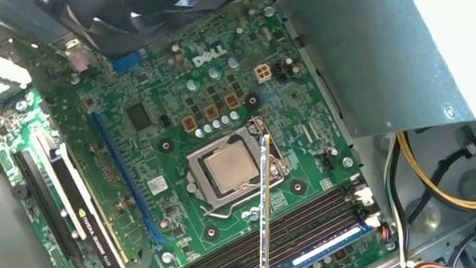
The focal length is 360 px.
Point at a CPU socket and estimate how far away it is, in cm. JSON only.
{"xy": [223, 167], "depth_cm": 27.1}
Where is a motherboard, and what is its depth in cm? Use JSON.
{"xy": [128, 156], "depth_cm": 27.6}
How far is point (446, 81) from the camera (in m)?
0.14
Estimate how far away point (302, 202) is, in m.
0.28
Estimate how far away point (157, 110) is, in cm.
27.7
